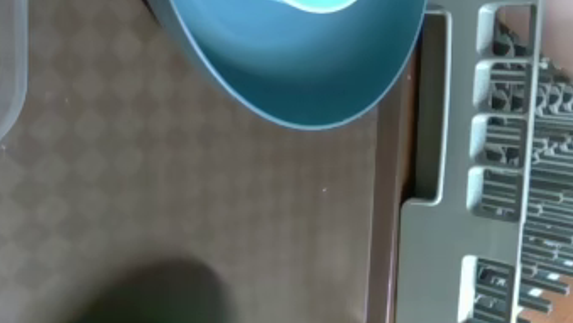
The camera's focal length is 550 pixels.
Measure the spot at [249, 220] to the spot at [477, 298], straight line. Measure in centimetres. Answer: About 21.3 centimetres apart.
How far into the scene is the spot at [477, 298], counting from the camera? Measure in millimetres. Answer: 425 millimetres.
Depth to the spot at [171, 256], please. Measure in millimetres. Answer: 291 millimetres or so.
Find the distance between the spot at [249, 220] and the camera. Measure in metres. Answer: Estimated at 0.327 metres.
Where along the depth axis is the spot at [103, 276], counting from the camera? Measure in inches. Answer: 10.5 inches, roughly.
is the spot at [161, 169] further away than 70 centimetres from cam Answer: No.
